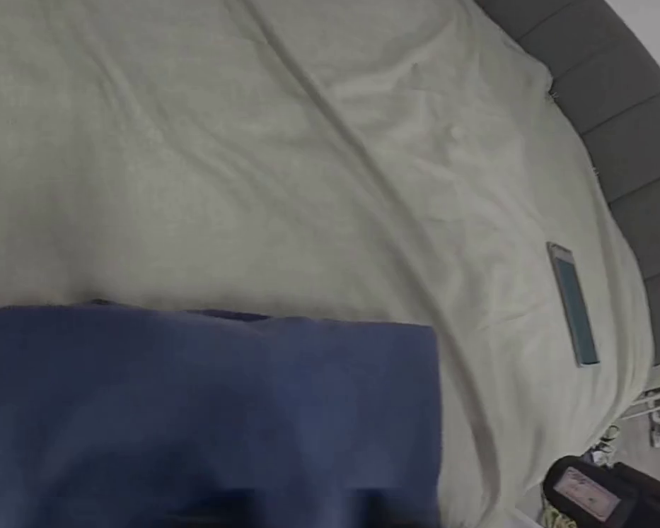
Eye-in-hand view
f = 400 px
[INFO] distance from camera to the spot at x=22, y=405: 0.094 metres.
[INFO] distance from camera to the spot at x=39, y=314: 0.108 metres.
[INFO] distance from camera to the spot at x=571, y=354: 0.422 metres.
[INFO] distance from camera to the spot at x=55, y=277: 0.143 metres.
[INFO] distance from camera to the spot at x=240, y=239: 0.209 metres.
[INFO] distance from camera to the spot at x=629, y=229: 0.649 metres.
